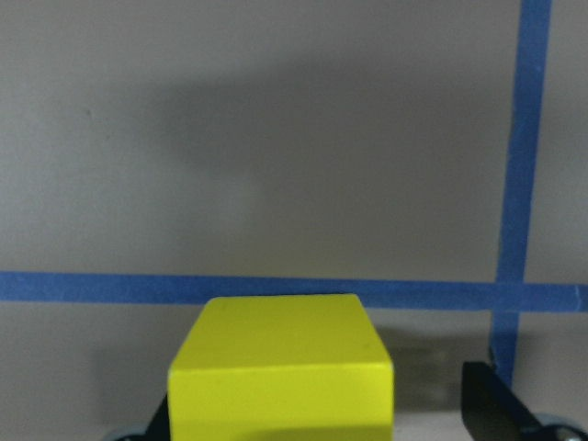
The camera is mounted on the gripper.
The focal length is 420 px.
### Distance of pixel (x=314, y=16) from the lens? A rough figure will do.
14 cm

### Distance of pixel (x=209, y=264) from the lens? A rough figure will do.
15 cm

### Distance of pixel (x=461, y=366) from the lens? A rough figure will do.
16 cm

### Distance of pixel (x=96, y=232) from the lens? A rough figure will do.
14 cm

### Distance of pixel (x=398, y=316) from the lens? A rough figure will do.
15 cm

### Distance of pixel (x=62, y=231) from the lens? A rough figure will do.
14 cm

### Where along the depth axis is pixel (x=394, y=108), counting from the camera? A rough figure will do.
14 cm

